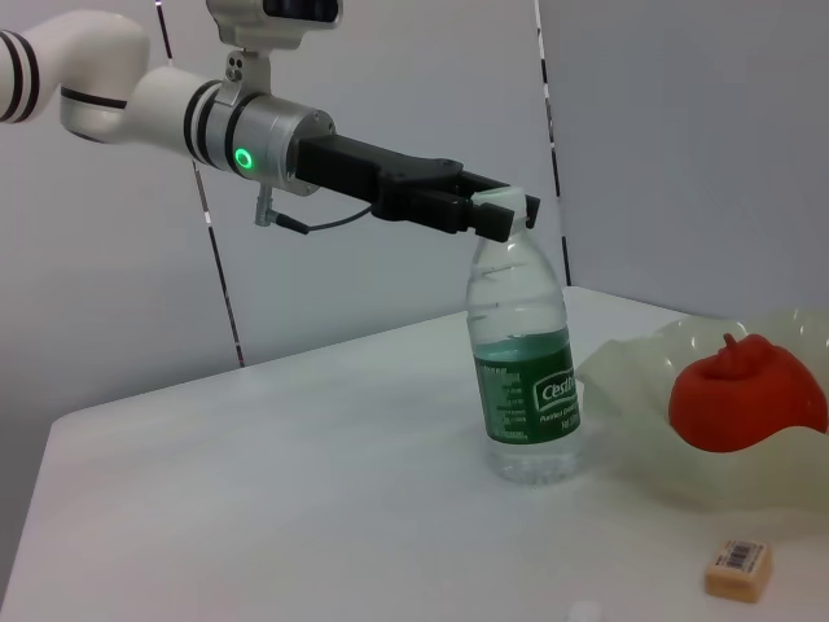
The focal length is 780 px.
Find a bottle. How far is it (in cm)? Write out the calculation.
Pixel: (516, 314)
Edge pixels: (498, 190), (540, 484)
Size in the image = √((540 - 498)² + (484 - 190)²) = 297 px
True size ≈ 17.8 cm
Distance = focal length · true size / size in the image = 780 · 17.8 / 297 = 46.7 cm
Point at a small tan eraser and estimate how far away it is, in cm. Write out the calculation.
Pixel: (738, 575)
Edge pixels: (711, 564), (769, 575)
Size in the image = √((769 - 711)² + (575 - 564)²) = 59 px
True size ≈ 2.6 cm
Distance = focal length · true size / size in the image = 780 · 2.6 / 59 = 34.4 cm
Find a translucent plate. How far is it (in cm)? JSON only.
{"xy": [628, 376], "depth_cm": 52.5}
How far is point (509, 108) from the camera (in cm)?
90.3
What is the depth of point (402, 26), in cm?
84.9
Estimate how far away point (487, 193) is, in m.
0.451
